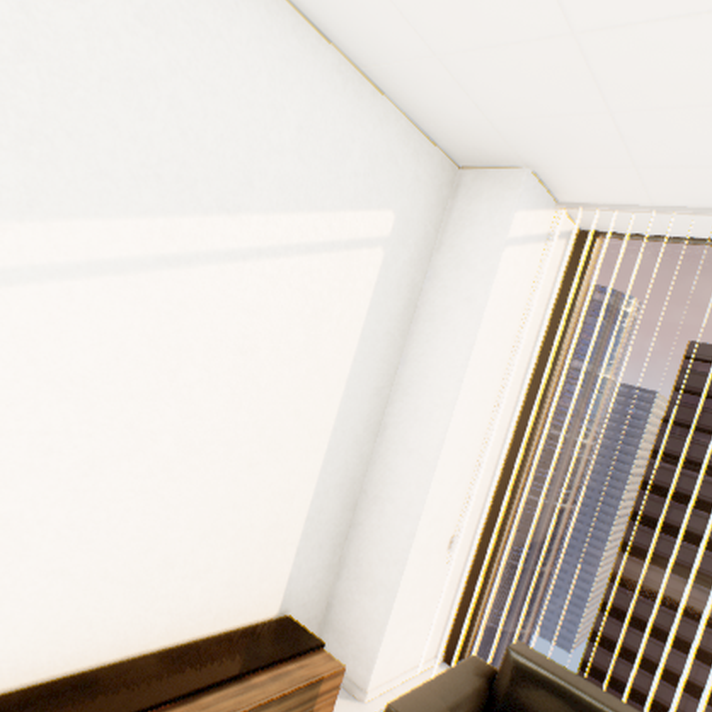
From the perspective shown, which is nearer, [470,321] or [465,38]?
[465,38]

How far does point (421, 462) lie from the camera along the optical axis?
9.90 feet

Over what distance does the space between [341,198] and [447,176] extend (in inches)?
35.1

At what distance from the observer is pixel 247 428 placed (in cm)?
237

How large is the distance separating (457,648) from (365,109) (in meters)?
3.34

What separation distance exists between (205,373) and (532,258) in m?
2.08

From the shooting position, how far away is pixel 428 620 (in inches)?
134

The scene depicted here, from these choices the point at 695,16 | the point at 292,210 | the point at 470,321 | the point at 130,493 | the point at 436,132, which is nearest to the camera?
the point at 695,16

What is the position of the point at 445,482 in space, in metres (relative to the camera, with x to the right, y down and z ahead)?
(0.48, 0.72, 3.11)

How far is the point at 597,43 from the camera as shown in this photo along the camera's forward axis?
74.5 inches

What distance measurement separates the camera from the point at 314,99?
226 cm

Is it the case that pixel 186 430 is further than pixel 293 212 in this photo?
No

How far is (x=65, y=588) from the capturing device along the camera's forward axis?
1.83m

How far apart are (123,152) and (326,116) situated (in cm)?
96

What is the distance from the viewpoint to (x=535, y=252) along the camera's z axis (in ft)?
10.8

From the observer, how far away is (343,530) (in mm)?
3153

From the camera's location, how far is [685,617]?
49.9m

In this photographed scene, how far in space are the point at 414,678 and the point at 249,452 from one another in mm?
2031

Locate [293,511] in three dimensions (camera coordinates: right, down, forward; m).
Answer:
(-0.33, 0.81, 2.76)

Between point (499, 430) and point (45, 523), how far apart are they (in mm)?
2659

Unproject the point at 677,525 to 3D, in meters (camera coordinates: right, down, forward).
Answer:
(28.22, 15.27, 51.48)

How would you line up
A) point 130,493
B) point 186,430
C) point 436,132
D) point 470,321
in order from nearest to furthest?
point 130,493 < point 186,430 < point 436,132 < point 470,321
